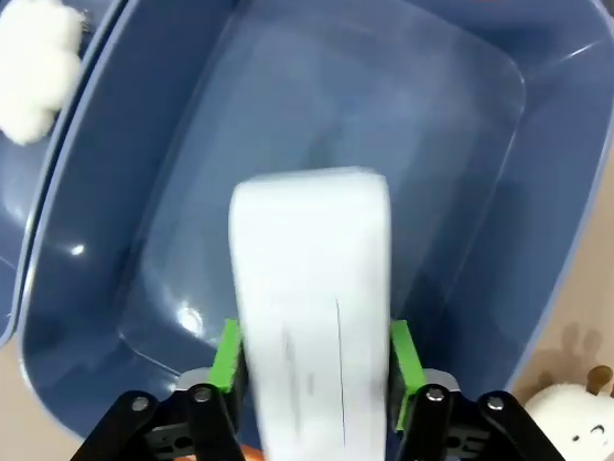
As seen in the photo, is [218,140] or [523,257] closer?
[523,257]

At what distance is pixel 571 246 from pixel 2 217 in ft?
1.13

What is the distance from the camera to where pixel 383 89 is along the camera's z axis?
0.21 meters

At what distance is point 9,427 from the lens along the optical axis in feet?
0.86

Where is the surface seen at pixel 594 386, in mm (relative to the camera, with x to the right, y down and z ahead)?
(190, 104, 201)

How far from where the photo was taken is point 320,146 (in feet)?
0.71

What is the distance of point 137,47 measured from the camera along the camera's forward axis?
145 millimetres

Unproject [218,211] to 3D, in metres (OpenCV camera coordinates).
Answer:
(-0.050, -0.011, 0.224)

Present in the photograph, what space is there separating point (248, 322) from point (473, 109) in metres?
0.17

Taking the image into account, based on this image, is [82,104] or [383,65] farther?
[383,65]

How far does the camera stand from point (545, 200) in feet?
0.52

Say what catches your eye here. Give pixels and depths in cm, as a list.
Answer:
- white digital clock (309, 320): 13.1 cm

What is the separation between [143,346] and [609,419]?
1.029 feet

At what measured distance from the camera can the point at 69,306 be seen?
17.8 cm

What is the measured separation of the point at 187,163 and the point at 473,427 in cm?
19.5

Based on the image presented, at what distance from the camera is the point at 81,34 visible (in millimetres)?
191

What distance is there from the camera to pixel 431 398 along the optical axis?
0.10 metres

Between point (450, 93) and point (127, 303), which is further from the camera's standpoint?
point (127, 303)
